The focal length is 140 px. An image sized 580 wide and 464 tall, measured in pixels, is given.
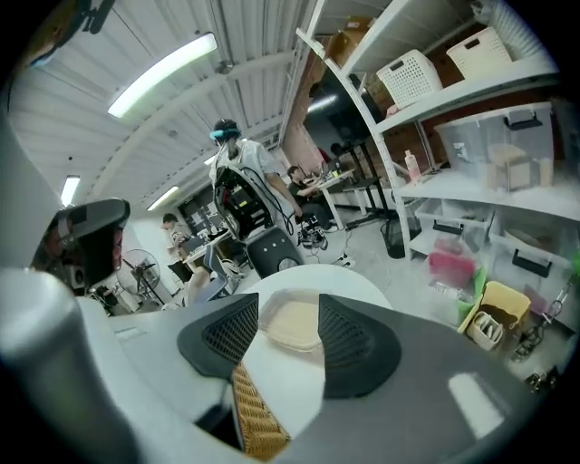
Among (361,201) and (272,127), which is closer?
(361,201)

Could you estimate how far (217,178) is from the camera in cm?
64.9

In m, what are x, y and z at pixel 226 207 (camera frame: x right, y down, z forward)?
(-0.358, -0.127, 0.760)

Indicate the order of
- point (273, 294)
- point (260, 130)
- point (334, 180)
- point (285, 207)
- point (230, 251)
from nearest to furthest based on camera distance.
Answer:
1. point (273, 294)
2. point (285, 207)
3. point (334, 180)
4. point (230, 251)
5. point (260, 130)

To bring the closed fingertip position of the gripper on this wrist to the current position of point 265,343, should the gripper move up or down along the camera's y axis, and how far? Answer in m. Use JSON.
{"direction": "down", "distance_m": 0.187}

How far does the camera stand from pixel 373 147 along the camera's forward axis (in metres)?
1.296

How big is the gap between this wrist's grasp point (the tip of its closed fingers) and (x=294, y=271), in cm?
35.0

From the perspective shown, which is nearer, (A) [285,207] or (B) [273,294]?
(B) [273,294]

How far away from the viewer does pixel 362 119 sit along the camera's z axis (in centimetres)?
81.1

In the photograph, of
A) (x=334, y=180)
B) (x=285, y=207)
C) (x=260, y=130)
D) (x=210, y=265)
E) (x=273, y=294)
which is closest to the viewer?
(x=273, y=294)

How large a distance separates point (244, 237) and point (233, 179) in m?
0.356

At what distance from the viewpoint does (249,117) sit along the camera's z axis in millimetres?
2603

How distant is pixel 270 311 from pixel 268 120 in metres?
4.139

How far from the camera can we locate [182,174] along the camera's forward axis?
10.206 feet

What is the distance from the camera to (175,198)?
403.3cm

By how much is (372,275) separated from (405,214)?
20.87 inches

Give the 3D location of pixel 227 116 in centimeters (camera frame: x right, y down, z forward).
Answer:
(-120.6, -226.6, 216.0)

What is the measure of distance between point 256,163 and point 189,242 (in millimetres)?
2307

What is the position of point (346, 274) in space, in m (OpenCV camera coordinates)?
(0.145, 0.109, 0.314)

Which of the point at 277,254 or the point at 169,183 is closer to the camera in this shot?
the point at 277,254

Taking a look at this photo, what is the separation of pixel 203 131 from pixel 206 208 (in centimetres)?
263.3

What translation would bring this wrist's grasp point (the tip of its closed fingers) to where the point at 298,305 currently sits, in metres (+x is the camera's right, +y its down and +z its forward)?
(0.031, 0.111, 0.168)

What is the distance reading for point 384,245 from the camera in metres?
1.165

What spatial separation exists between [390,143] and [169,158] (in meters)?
3.957

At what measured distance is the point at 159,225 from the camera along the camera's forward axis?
141.75 inches

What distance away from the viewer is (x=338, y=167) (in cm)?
200.7

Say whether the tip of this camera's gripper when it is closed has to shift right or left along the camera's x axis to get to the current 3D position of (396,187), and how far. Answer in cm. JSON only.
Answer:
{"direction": "right", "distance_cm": 69.9}
